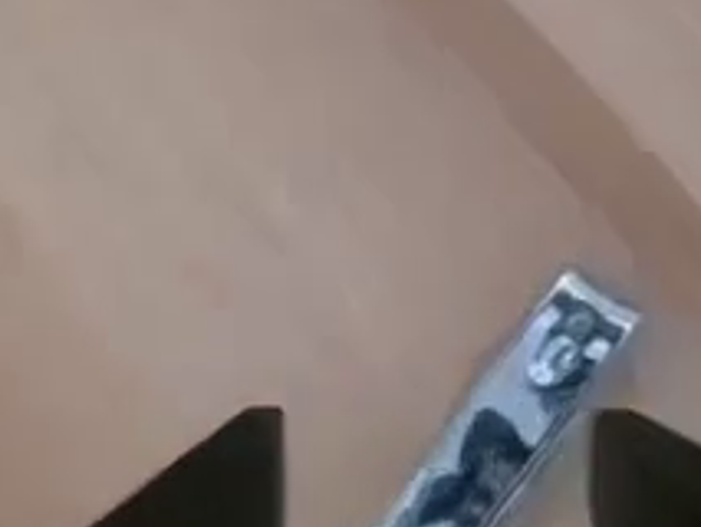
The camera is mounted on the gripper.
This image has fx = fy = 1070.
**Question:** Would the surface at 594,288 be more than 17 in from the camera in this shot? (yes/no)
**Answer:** no

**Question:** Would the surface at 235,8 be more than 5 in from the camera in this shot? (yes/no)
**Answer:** yes

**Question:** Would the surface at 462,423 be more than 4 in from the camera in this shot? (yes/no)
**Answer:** yes

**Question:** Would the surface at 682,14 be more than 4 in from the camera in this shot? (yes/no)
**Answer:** yes

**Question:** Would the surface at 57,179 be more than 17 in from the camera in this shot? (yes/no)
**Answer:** no

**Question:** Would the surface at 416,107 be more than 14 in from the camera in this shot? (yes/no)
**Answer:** no

